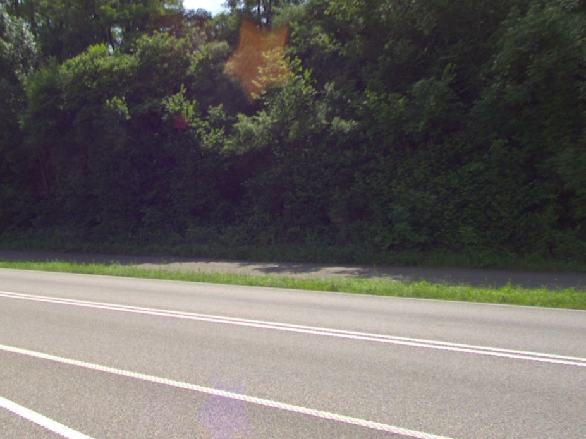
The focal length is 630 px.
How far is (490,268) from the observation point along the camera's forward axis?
59.7 feet

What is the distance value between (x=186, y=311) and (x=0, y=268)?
37.3 feet

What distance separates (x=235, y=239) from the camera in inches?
911

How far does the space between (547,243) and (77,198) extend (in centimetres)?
1936

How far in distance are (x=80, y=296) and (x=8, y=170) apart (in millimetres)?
25269

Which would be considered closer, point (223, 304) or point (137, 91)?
point (223, 304)

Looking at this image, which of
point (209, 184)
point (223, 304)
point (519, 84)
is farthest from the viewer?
point (209, 184)

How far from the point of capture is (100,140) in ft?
86.6

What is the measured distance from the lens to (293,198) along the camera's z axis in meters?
22.4

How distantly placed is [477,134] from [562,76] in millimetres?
2609

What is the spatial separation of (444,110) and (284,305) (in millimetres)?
11751

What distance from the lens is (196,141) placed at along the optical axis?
81.0ft

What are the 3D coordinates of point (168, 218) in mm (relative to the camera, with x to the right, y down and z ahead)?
(-5171, -34, 25873)

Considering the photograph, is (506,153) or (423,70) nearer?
(506,153)

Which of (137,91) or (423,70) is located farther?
(137,91)

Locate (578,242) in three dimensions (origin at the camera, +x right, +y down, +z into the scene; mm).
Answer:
(7261, 563, 18207)

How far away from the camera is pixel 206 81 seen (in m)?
27.2

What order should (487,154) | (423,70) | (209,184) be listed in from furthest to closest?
(209,184) > (423,70) > (487,154)

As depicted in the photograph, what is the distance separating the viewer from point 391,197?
20.9 meters

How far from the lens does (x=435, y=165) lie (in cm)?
2041

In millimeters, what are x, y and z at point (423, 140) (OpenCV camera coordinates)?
(3987, -2446, 21118)

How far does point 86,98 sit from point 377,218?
12.7 metres

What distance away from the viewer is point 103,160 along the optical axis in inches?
1056
